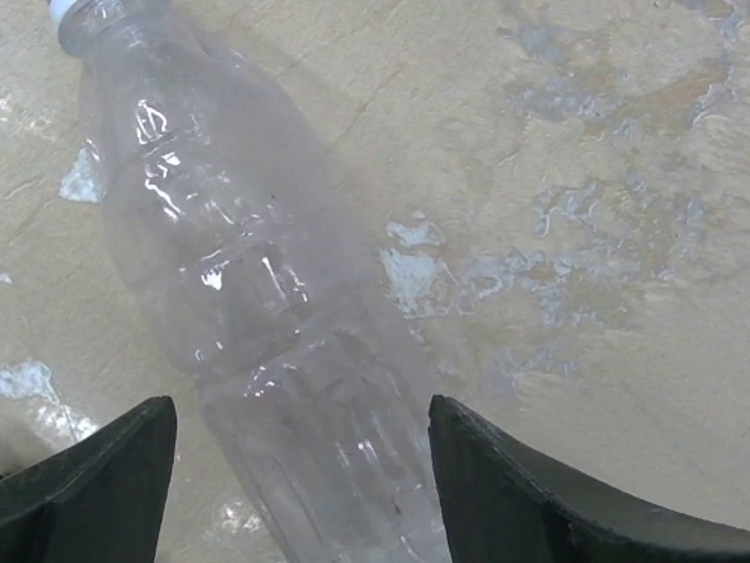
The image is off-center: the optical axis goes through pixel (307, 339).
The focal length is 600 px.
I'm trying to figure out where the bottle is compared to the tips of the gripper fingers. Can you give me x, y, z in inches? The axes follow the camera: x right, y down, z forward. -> (-0.1, -0.2, 1.3)
